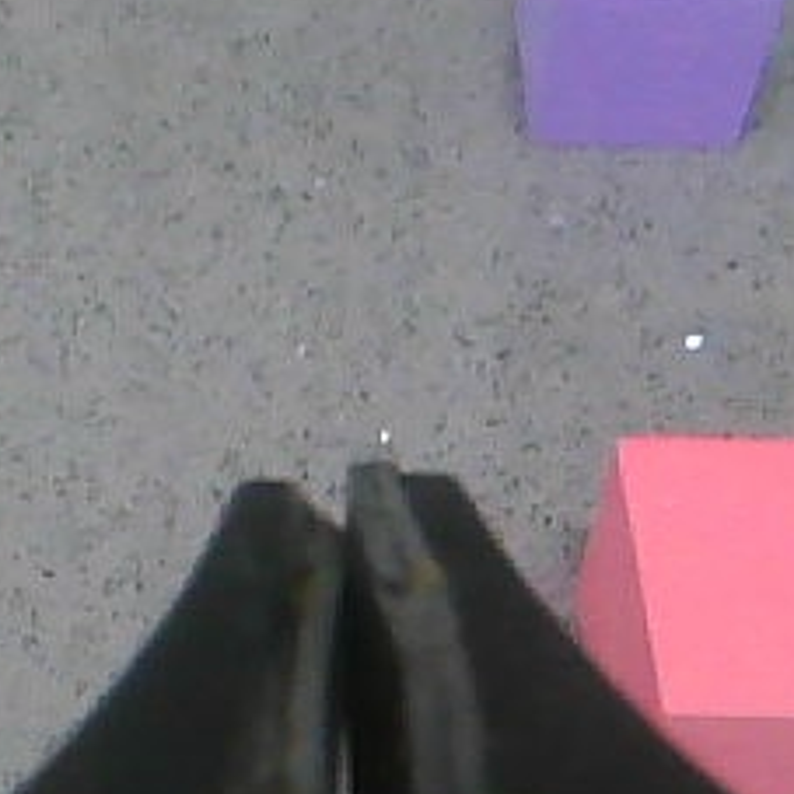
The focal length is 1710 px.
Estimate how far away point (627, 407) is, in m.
0.433
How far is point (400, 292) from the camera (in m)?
0.457
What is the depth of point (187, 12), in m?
0.530
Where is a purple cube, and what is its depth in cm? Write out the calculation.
Location: (652, 1)
Edges: (519, 1), (781, 1)
Span in pixels = 781 − 519 = 262 px
True span ≈ 7.5 cm
Depth = focal length × true span ÷ span in pixels = 1710 × 7.5 ÷ 262 = 49.0 cm
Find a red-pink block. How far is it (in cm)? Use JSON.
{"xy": [767, 603], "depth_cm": 32.8}
